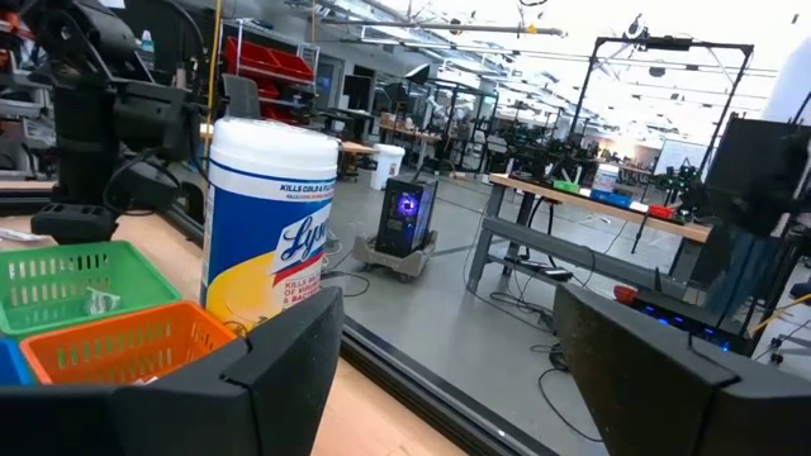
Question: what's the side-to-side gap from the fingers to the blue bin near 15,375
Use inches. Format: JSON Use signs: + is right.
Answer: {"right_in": -10.0}

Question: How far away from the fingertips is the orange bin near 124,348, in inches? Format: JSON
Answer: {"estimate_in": 12.4}

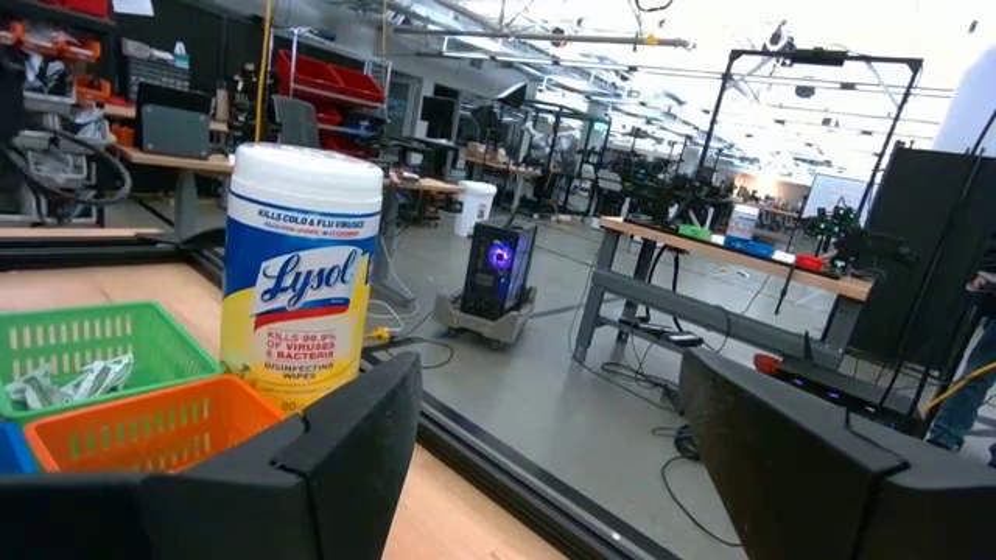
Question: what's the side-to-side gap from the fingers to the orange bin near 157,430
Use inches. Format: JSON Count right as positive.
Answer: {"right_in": -9.0}

